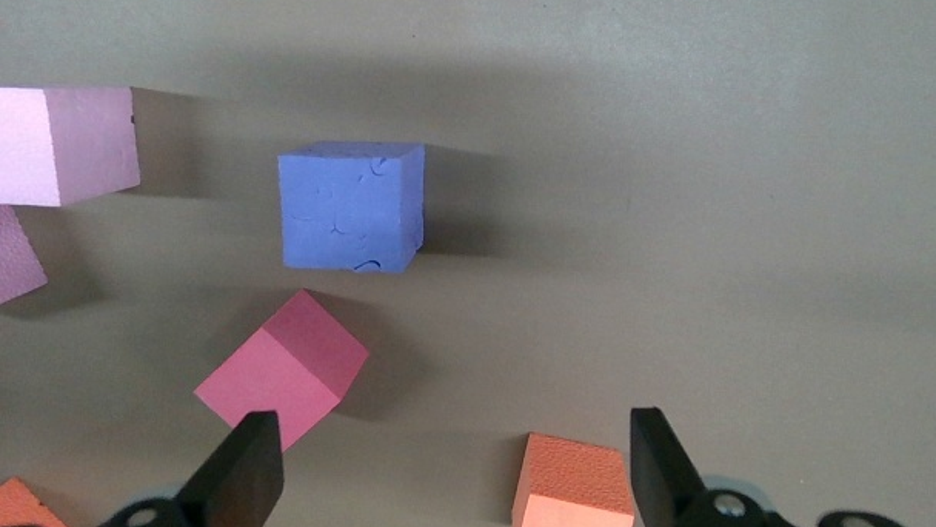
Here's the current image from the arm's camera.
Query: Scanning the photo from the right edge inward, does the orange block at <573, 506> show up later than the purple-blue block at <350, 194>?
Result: no
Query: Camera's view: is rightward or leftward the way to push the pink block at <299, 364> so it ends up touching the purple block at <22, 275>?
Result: leftward
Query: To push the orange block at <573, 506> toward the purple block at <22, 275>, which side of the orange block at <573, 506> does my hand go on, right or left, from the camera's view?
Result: right
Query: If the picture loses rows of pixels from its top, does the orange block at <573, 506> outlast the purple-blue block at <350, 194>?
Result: yes
